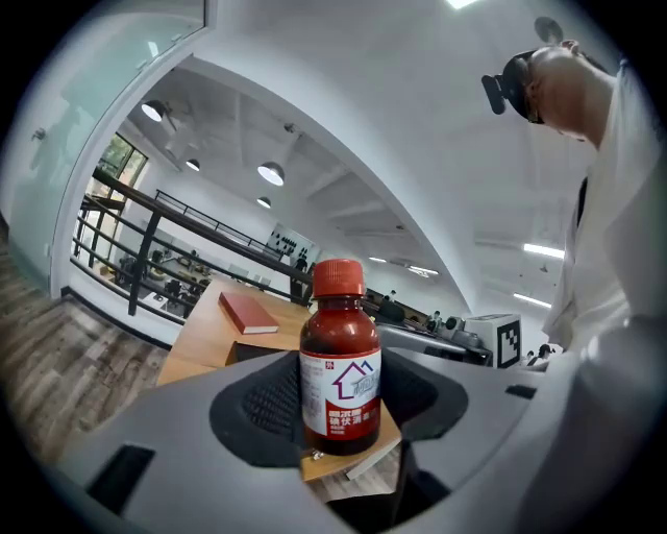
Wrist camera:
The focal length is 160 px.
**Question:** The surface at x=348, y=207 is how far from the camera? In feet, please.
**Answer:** 17.7

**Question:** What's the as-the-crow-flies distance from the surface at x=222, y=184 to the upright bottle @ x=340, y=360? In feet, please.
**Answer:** 23.9

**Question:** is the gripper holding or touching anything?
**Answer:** yes, it looks like it has a brown bottle with a red cap between its black fingers.

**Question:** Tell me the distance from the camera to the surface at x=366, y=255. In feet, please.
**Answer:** 26.6

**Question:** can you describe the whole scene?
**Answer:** a bottle with a red cap and a white and red label sits upright between the black fingers of a gripper, with a wooden surface and a red book behind it. a person in a white top and dark headgear stands on the right, near a white object with a black and white square marker. the room is white with hanging lamps, dark railings, a glass panel and a wood-look floor on the left.

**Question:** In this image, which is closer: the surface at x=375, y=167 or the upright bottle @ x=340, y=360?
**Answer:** upright bottle @ x=340, y=360

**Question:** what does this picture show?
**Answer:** a fisheye view of a small reddish-brown bottle with a red cap in front of a gripper, inside a bright white room with a person standing to the right.

